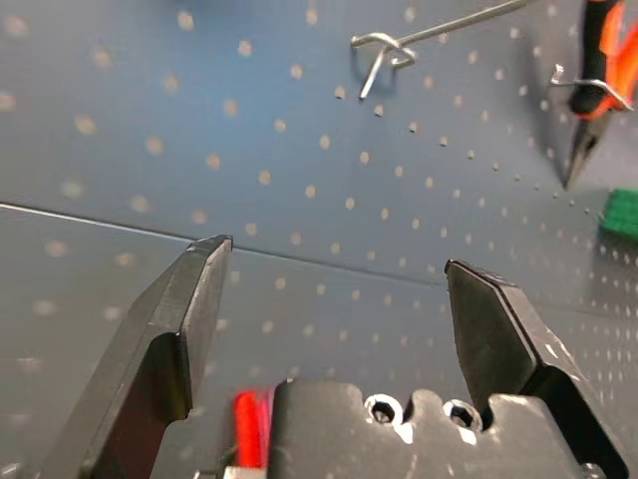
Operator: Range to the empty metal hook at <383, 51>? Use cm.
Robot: 19 centimetres
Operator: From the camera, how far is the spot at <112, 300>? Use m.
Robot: 0.17 metres
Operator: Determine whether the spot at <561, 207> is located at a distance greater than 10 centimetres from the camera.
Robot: yes
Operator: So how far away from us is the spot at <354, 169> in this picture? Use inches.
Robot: 8 inches
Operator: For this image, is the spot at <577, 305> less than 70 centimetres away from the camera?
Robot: yes
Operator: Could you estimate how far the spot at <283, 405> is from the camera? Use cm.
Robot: 6 centimetres
